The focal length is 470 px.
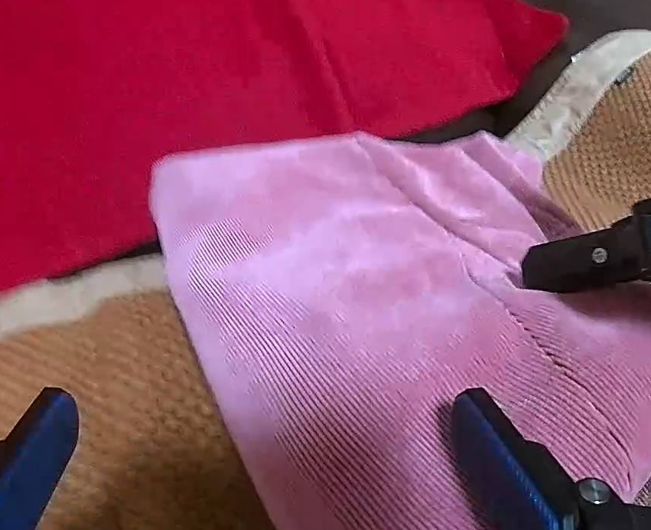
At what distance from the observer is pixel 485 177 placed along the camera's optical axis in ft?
0.792

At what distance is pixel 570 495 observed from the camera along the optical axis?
0.072 metres

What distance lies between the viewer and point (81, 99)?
0.340 meters

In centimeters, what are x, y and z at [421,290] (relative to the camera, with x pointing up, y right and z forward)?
(-0.9, 3.5, 16.8)

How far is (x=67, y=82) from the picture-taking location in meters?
0.337

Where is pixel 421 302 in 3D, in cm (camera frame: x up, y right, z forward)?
(-1.3, 3.4, 16.3)

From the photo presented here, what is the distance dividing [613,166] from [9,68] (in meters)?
0.567

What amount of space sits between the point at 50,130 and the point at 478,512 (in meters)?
0.396

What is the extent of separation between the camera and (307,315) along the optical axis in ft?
0.550

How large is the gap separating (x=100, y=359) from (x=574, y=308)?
9.54 inches

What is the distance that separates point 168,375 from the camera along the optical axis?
233 millimetres

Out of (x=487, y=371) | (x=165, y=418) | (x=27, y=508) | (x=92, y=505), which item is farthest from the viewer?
(x=165, y=418)

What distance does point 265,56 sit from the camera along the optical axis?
37.7cm

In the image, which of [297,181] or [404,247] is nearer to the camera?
[404,247]

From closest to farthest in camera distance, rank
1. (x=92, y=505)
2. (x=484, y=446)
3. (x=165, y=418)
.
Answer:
(x=484, y=446), (x=92, y=505), (x=165, y=418)

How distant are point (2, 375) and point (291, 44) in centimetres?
35.2

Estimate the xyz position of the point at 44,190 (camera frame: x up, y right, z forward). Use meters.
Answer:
(0.062, -0.229, 0.330)

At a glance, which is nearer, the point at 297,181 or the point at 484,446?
the point at 484,446

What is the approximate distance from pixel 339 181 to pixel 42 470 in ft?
0.637

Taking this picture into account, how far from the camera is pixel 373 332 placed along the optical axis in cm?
15.4

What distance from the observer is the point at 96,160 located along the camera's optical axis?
1.123 ft

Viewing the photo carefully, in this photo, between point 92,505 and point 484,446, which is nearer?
point 484,446

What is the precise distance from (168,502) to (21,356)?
0.516 feet
